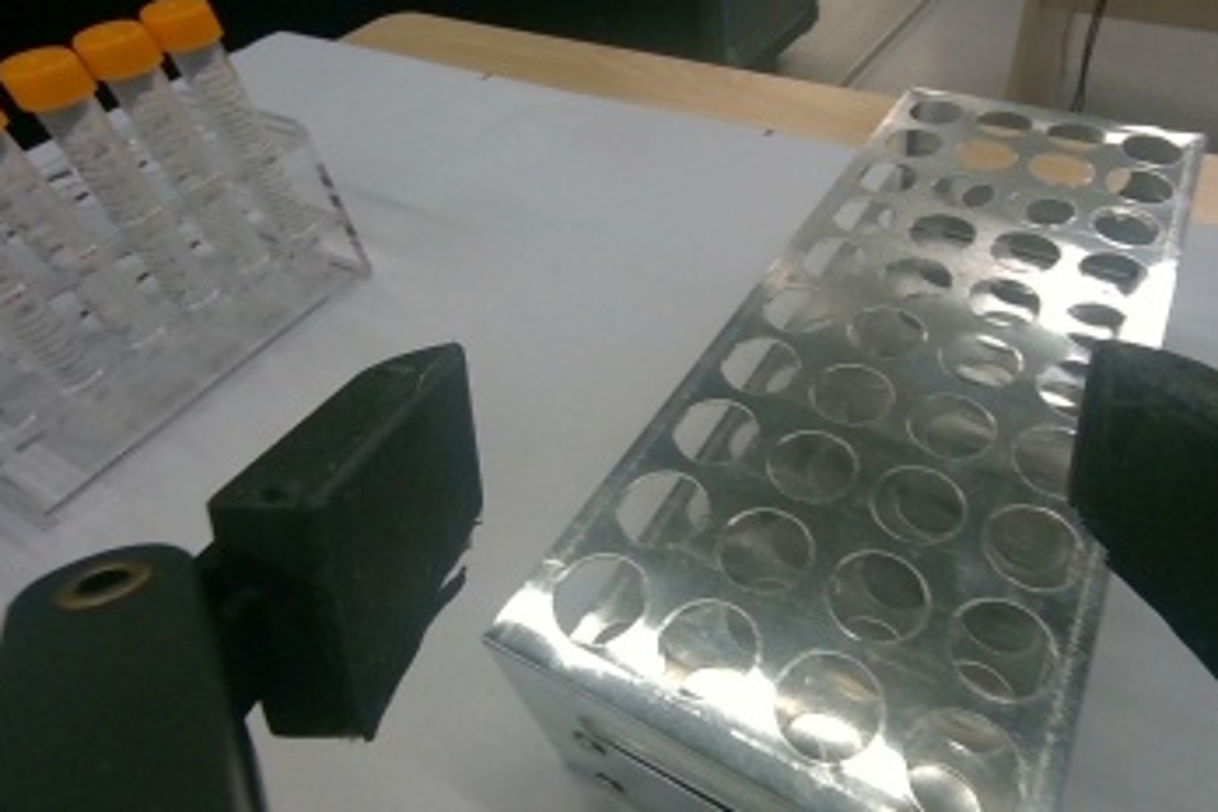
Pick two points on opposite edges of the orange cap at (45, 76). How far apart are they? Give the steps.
Real size ≈ 1.8 cm
Edges: (37, 51), (56, 108)
Apparent size = sqrt((56 - 37)^2 + (108 - 51)^2) = 60 px
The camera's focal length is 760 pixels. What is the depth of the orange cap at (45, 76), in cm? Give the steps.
Depth = focal length * real size / apparent size = 760 * 1.8 / 60 = 22.8 cm
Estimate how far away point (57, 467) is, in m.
0.267
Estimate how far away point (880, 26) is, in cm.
215.7
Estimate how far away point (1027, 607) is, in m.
0.141
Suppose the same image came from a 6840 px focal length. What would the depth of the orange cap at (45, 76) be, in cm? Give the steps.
Depth = focal length * real size / apparent size = 6840 * 1.8 / 60 = 205.2 cm
